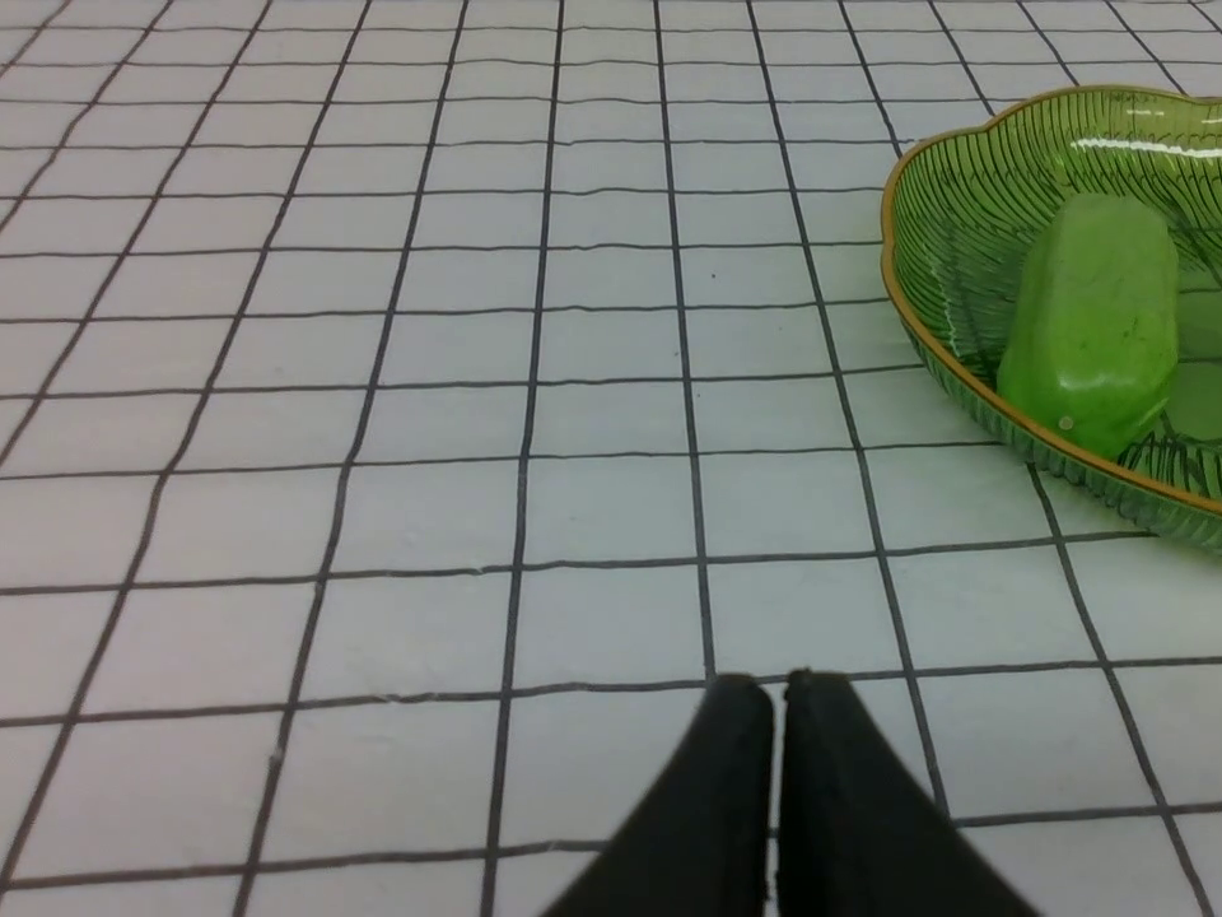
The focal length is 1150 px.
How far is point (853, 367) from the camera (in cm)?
37.0
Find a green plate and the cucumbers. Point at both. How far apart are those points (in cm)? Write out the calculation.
Green plate: pixel (955, 205), depth: about 41.0 cm
Cucumbers: pixel (1094, 320), depth: about 31.5 cm
Difference in the image plane: about 5.8 cm
Depth difference = 41.0 - 31.5 = 9.5 cm
Distance = sqrt(difference in the image plane^2 + depth difference^2) = sqrt(5.8^2 + 9.5^2) = 11.1 cm
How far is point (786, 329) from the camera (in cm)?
38.5
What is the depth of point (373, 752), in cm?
25.9
